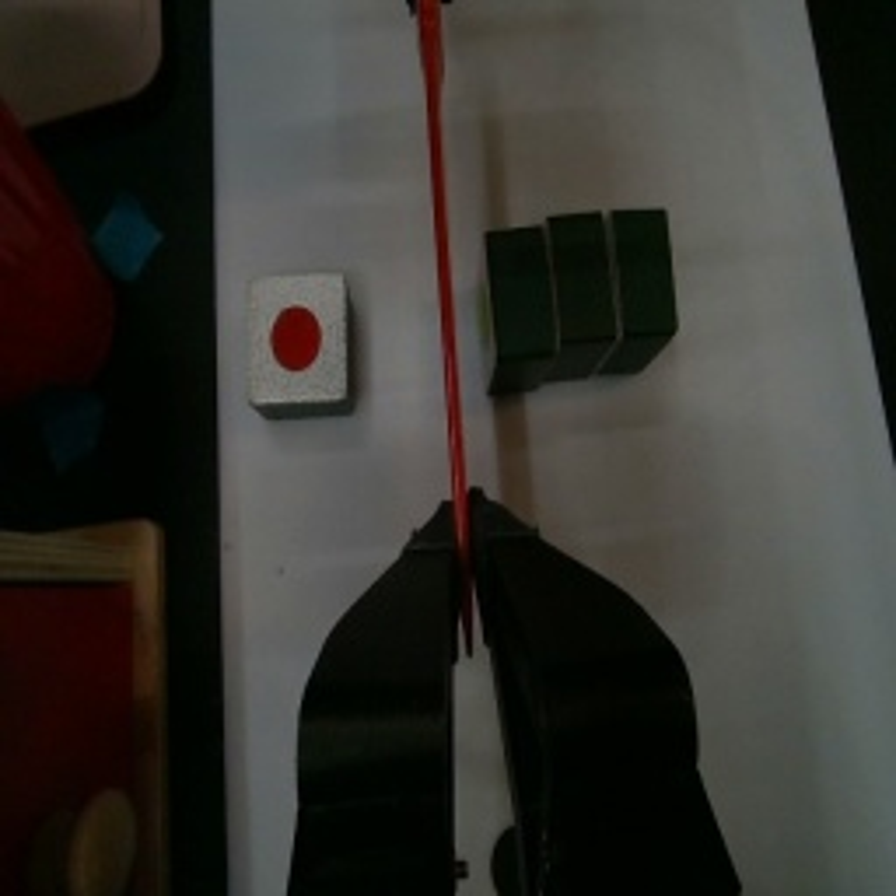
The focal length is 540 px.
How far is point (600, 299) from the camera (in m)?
0.184
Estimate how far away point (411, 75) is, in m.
0.233
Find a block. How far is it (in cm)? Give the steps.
Position in the image: (299, 327)
Endpoints: (251, 348), (349, 344)
Size in the image = sqrt((349 - 251)**2 + (348 - 344)**2) = 98 px
True size ~ 3.7 cm
Depth = focal length * true size / size in the image = 540 * 3.7 / 98 = 20.4 cm
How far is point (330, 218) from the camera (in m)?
0.228
